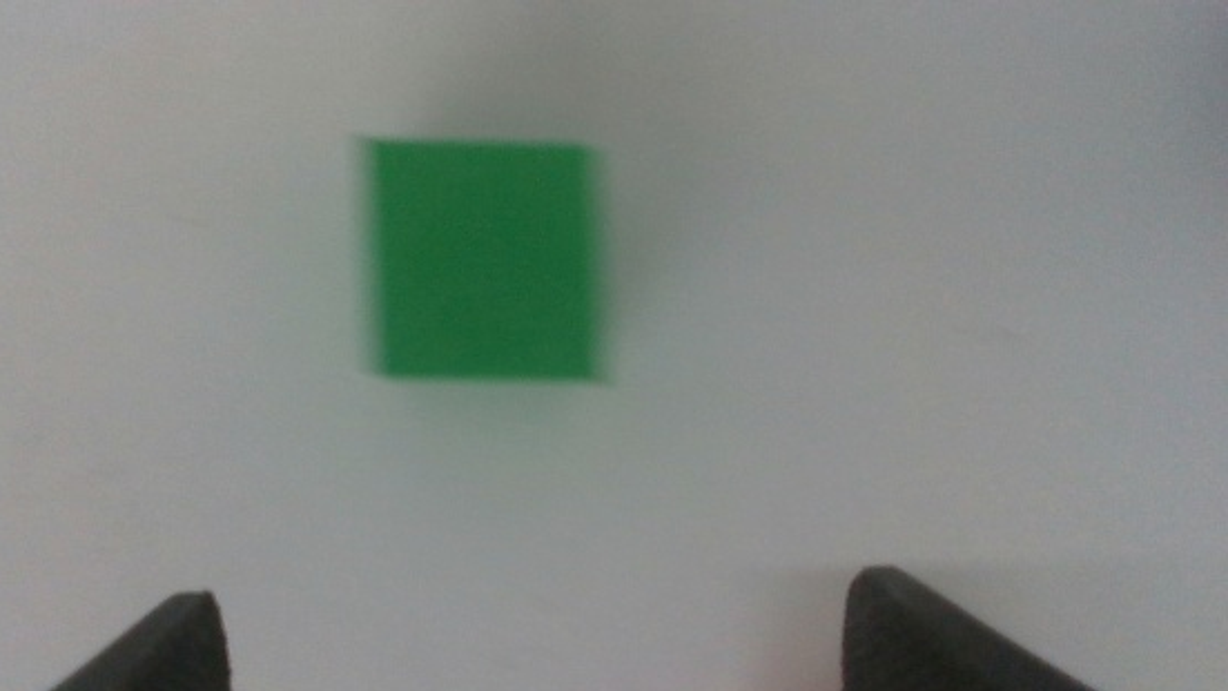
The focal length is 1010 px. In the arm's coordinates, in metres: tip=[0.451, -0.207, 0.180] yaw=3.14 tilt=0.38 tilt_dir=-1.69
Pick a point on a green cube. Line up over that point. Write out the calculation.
Green cube: at (480, 259)
Where the gripper would land: (513, 508)
Error right in the picture ~ -0.006 m
Error up in the picture ~ 0.060 m
Picture right, in the arm's axes = (cos(yaw), sin(yaw)) = (cos(3.14), sin(3.14)) = (-1.000, 0.002)
Picture up, in the arm's axes = (-sin(yaw), cos(yaw)) = (-0.002, -1.000)
Move = error right * picture right + error up * picture up = -0.006 * (-1.000, 0.002) + 0.060 * (-0.002, -1.000) = (0.006, -0.060) m
Goal = tip + move = (0.451, -0.207) + (0.006, -0.060) = (0.457, -0.267) m
Length of the move = sqrt(0.006**2 + (-0.060)**2) = 0.060 m
Lined up before the move (within 0.02 m)? 0.060 >= 0.02, so no
